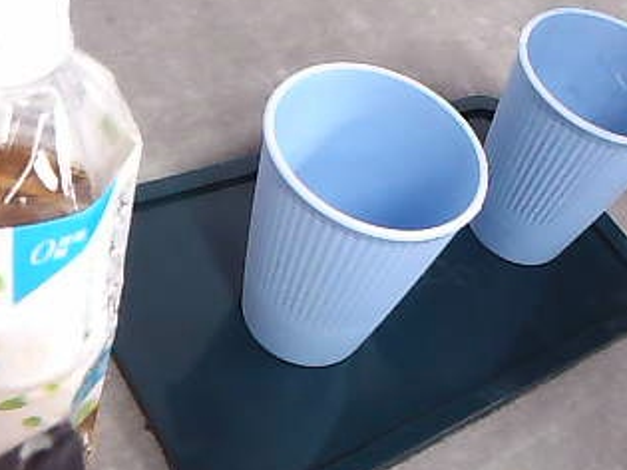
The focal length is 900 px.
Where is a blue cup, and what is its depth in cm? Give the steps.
Pixel: (596, 100)
Edge pixels: (510, 80), (619, 193)
Size in the image = sqrt((619 - 510)**2 + (193 - 80)**2) = 157 px
Real size ~ 7.3 cm
Depth = focal length * real size / size in the image = 900 * 7.3 / 157 = 41.8 cm
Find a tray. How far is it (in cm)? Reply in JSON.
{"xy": [265, 435], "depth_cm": 36.0}
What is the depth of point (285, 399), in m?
0.373
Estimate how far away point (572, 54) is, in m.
0.430
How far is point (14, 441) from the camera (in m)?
0.255
